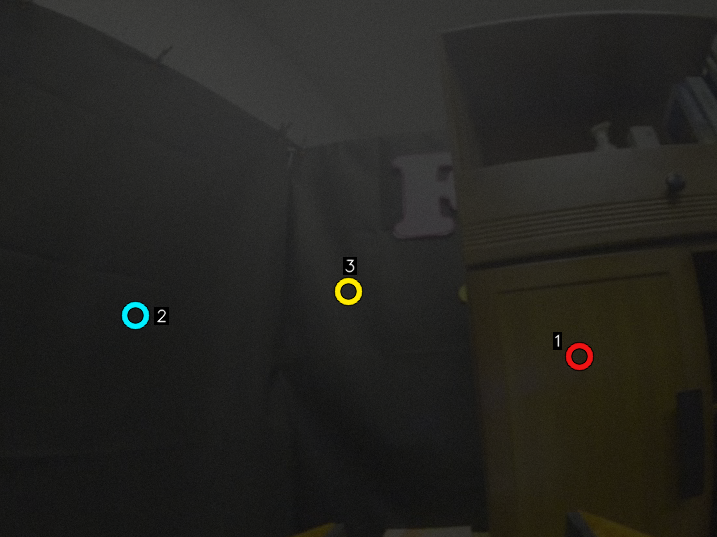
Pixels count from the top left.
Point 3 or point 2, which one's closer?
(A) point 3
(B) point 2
(B)
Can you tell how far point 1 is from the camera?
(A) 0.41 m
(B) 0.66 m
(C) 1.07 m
(A)
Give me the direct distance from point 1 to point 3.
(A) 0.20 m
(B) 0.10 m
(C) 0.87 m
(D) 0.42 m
(C)
